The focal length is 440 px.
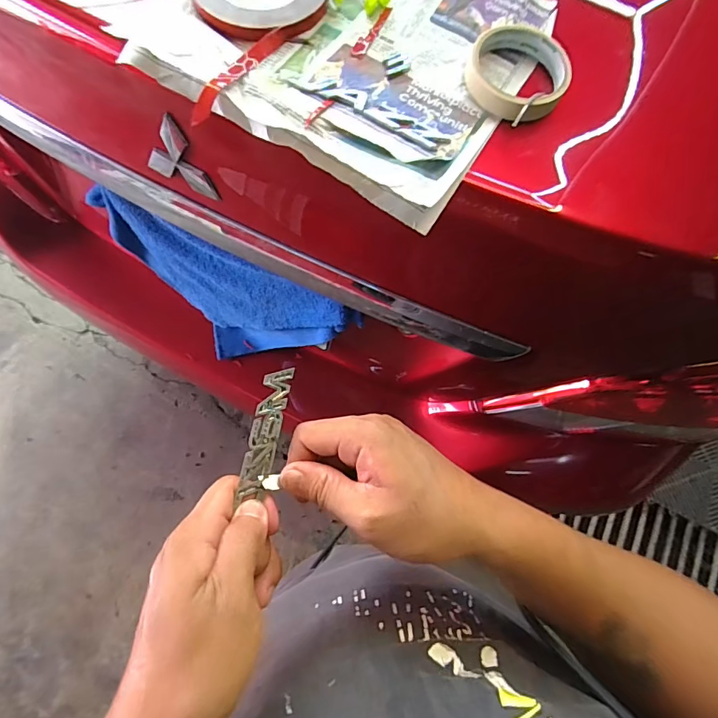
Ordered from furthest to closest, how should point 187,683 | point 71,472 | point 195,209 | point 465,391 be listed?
point 71,472
point 465,391
point 195,209
point 187,683

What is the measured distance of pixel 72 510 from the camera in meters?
1.236

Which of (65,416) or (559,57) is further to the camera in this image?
(65,416)

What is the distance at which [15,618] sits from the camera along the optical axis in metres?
1.132

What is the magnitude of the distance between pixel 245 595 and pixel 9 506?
1469 millimetres

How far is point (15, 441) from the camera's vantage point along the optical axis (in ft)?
4.384

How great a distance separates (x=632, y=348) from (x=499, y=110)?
17.96 inches

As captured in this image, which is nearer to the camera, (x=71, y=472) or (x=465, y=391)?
(x=465, y=391)

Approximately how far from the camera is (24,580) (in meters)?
1.141

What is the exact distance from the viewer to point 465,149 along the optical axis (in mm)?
371

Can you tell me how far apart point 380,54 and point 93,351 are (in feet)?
4.637

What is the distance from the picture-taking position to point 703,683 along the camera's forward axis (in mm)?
254

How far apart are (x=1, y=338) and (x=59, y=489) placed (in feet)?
1.862

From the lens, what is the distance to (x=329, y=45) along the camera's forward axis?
403 mm

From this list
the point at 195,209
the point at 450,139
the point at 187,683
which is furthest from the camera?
the point at 195,209

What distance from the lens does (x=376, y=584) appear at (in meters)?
0.331

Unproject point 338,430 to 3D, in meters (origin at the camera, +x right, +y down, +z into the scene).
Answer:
(-0.013, 0.045, 0.273)

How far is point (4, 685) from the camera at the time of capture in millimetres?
1070

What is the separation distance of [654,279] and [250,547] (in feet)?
2.056

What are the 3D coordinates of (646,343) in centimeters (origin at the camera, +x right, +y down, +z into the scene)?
(41.9, -2.3, 64.8)

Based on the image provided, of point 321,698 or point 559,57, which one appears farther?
point 559,57

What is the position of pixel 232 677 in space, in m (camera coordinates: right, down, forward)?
(-0.060, 0.152, 0.208)

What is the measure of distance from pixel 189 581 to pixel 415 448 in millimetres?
140
